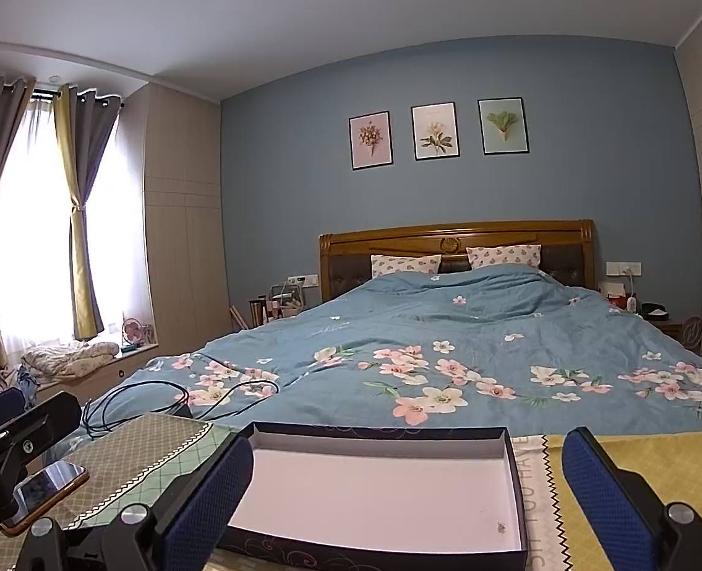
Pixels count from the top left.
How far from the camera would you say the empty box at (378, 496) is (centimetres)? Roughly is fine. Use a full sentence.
In this image, the depth of the empty box at (378, 496) is roughly 31 cm.
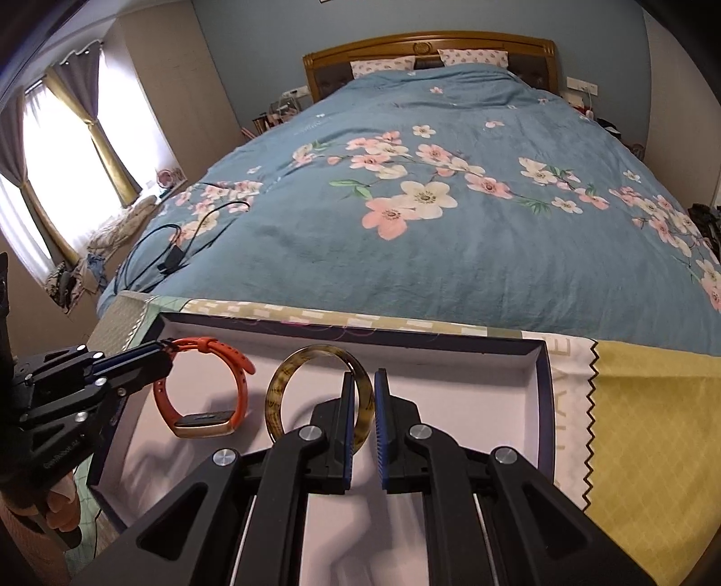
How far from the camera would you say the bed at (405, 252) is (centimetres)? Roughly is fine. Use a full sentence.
In this image, the depth of the bed at (405, 252) is roughly 32 cm.
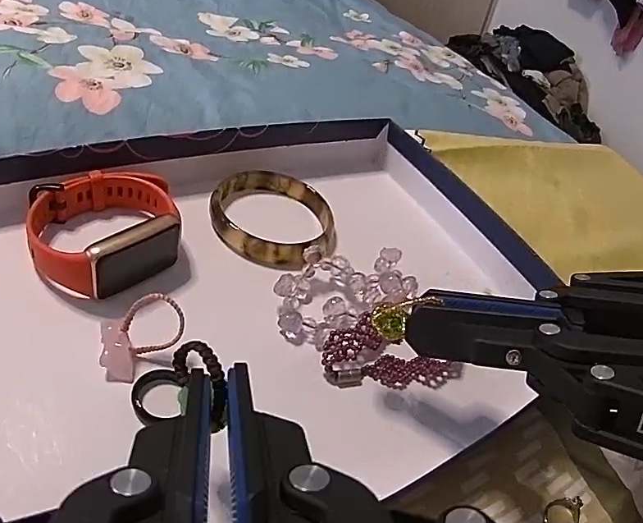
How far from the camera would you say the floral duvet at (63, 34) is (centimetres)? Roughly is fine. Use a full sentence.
In this image, the depth of the floral duvet at (63, 34) is roughly 48 cm.
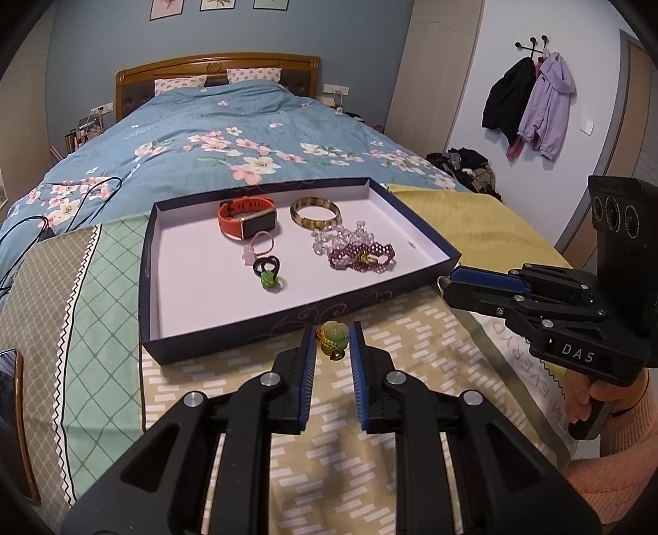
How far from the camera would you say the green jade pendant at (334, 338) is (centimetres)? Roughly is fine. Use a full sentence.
In this image, the depth of the green jade pendant at (334, 338) is roughly 12 cm.
